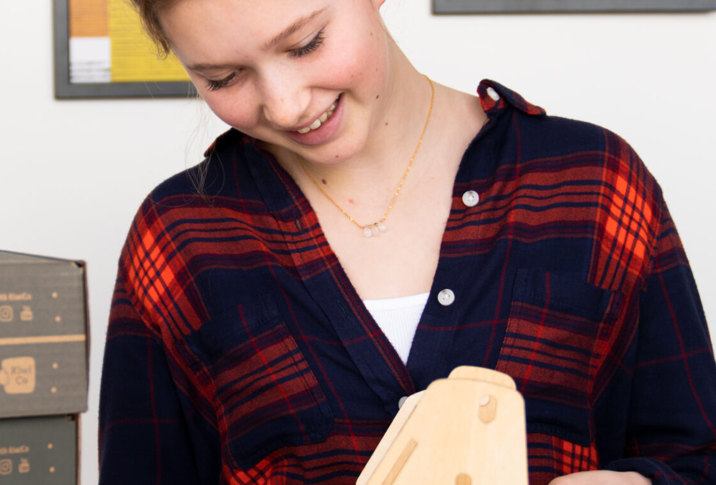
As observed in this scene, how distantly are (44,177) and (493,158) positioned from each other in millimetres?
981

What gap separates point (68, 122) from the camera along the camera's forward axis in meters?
2.04

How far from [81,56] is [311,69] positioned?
99 centimetres

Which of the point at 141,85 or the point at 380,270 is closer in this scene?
the point at 380,270

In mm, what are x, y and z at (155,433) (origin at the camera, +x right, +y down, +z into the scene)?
(-220, 207, 1318)

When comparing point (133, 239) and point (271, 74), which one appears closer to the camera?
point (271, 74)

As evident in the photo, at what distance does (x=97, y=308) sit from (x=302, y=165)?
79 cm

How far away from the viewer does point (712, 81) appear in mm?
2056

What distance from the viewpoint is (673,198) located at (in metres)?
2.07

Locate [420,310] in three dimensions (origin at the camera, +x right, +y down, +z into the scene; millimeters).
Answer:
(65, 71, 1270)

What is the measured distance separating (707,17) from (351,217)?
3.23ft

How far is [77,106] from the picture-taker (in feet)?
6.70

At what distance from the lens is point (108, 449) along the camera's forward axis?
1314mm

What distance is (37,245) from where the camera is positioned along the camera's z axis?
81.1 inches

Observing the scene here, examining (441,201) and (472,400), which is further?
(441,201)

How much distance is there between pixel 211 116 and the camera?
195cm

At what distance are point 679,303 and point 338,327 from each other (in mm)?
377

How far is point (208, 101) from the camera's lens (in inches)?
47.6

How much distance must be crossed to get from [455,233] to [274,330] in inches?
8.5

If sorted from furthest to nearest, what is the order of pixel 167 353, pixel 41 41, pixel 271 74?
pixel 41 41, pixel 167 353, pixel 271 74

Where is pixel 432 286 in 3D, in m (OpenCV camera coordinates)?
(0.08, 0.04, 1.25)

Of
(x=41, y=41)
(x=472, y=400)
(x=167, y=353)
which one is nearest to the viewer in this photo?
(x=472, y=400)

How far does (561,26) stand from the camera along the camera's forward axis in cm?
204
